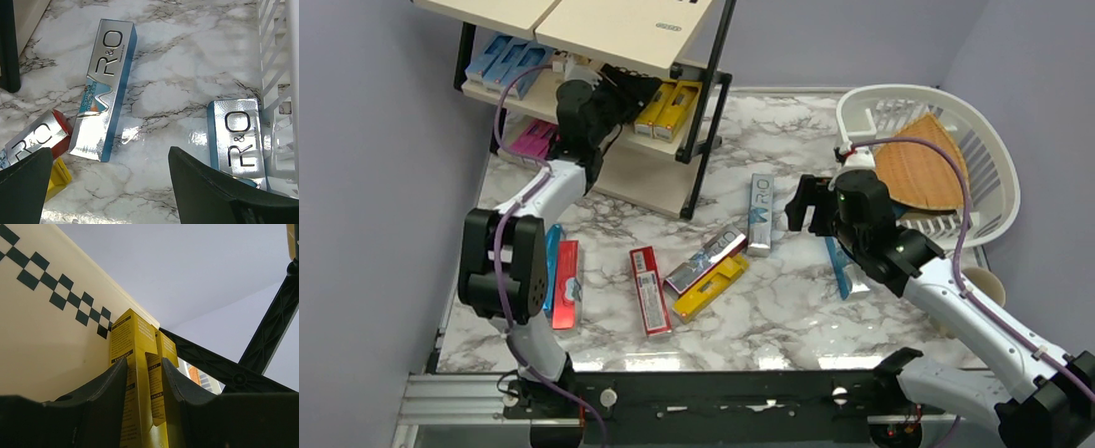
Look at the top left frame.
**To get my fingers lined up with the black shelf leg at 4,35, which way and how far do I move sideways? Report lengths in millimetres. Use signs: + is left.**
142

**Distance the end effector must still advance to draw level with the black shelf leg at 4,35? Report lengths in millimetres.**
206

